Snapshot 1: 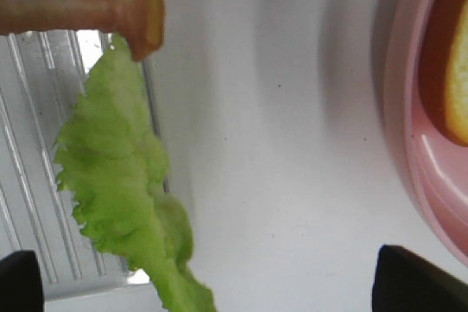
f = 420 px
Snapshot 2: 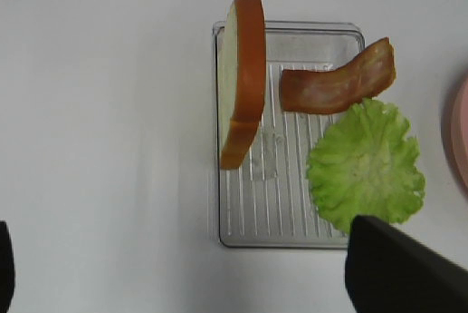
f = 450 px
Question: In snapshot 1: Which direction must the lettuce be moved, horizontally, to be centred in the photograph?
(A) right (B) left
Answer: A

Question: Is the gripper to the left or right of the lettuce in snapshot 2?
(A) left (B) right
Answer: A

